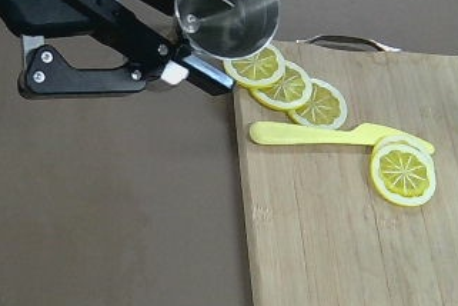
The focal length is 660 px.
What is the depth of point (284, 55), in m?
0.628
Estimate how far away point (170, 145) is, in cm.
58.3
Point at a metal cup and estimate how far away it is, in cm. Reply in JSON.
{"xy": [227, 0], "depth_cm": 32.8}
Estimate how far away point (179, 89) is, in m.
0.613
